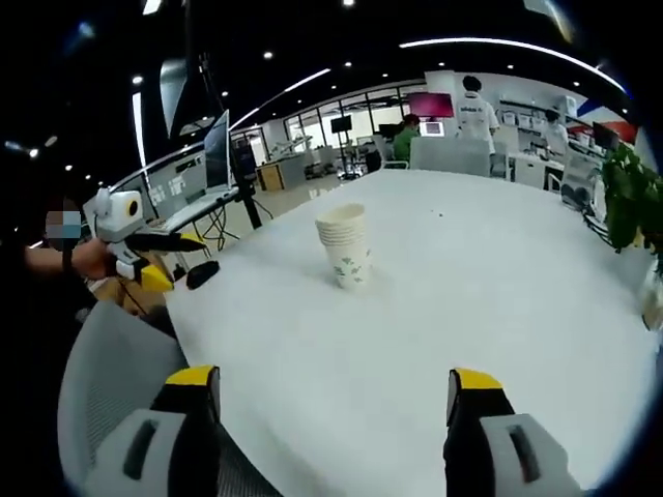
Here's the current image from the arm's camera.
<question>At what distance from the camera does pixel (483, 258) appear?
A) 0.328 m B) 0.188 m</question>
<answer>A) 0.328 m</answer>
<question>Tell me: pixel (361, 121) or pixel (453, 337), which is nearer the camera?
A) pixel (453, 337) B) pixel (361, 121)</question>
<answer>A) pixel (453, 337)</answer>
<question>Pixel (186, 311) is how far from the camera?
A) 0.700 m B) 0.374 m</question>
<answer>B) 0.374 m</answer>
